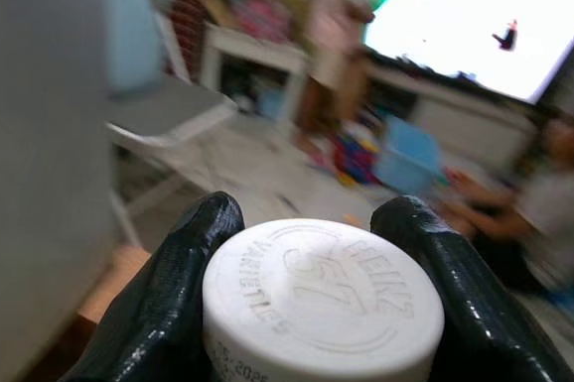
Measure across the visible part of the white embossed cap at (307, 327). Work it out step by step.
Physical size ~ 3.5 cm
Edges: (205, 327), (442, 327)
Apparent size = 442 - 205 = 237 px
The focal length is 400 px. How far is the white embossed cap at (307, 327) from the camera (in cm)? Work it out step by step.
Distance from the camera = focal length * physical size / apparent size = 400 * 3.5 / 237 = 5.9 cm
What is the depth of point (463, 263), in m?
0.066
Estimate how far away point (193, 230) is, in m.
0.075
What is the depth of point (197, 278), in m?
0.064
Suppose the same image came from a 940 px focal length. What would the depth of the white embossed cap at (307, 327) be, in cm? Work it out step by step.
Distance from the camera = focal length * physical size / apparent size = 940 * 3.5 / 237 = 13.9 cm
